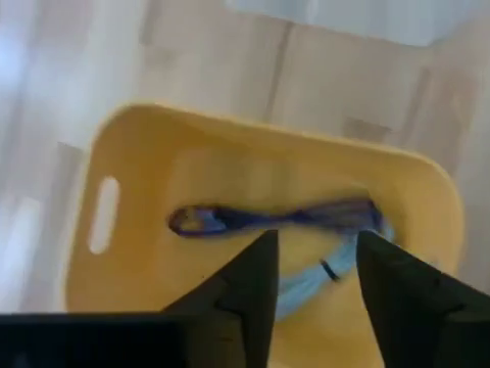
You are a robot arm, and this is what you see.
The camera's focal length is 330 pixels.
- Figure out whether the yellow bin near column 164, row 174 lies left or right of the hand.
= left
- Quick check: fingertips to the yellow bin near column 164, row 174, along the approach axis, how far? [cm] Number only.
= 13.6
